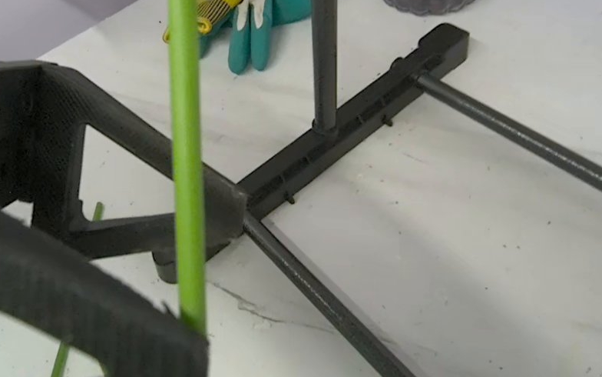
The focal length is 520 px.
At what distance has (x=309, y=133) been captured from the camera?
408mm

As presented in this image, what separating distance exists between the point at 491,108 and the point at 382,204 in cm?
12.4

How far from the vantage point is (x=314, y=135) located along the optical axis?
40.4 centimetres

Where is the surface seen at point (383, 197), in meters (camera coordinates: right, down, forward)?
(0.055, 0.004, 0.395)

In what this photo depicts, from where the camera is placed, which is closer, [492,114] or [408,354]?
[408,354]

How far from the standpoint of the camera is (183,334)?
77mm

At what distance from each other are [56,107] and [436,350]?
25.6 centimetres

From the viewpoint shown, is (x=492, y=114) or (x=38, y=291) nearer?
(x=38, y=291)

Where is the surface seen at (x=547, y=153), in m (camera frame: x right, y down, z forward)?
(0.165, -0.025, 0.405)

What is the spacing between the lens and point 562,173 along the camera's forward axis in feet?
1.314

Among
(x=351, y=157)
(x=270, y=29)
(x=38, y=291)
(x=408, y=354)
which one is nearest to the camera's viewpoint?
(x=38, y=291)

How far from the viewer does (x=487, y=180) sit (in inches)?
15.73

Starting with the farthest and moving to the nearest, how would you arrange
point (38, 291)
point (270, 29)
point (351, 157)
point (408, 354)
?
point (270, 29) → point (351, 157) → point (408, 354) → point (38, 291)

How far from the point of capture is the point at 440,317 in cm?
34.1

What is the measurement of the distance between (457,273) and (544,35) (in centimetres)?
24.1

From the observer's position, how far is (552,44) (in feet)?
1.579

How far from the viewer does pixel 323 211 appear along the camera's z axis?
0.390 m

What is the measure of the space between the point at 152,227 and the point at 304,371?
7.31 inches

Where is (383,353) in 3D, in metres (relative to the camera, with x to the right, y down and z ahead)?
(0.043, 0.086, 0.320)

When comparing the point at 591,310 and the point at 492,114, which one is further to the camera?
the point at 492,114

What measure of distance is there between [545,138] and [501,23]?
5.47 inches

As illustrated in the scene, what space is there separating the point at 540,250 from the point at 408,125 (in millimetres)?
124

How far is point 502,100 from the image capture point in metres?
0.445
